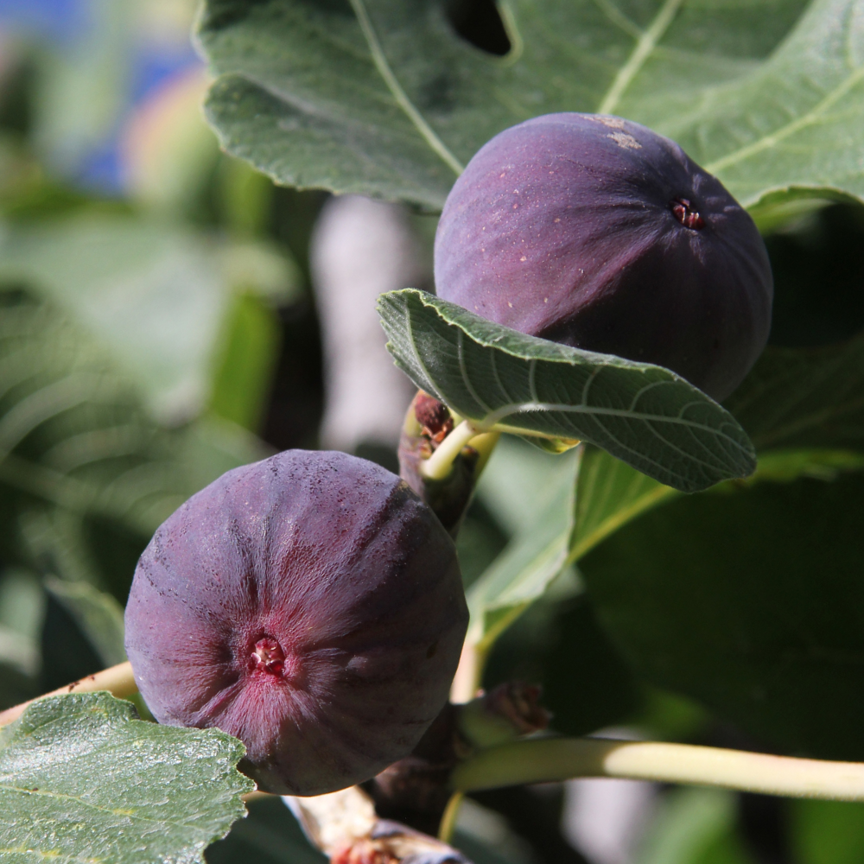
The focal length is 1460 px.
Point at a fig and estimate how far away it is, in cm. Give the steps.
Location: (301, 619)
Edge pixels: (146, 551), (449, 683)
Size in pixels = sqrt((449 - 146)^2 + (683 - 551)^2) = 331 px
Real size ≈ 4.0 cm
Depth = focal length * real size / size in pixels = 1460 * 4.0 / 331 = 17.6 cm
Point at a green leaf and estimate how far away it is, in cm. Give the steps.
Location: (565, 392)
Edge pixels: (384, 325), (754, 462)
Size in pixels = sqrt((754 - 384)^2 + (462 - 325)^2) = 395 px
Real size ≈ 4.8 cm
Depth = focal length * real size / size in pixels = 1460 * 4.8 / 395 = 17.7 cm
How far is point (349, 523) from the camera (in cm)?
17.4
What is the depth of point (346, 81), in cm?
26.6
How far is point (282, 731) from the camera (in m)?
0.174
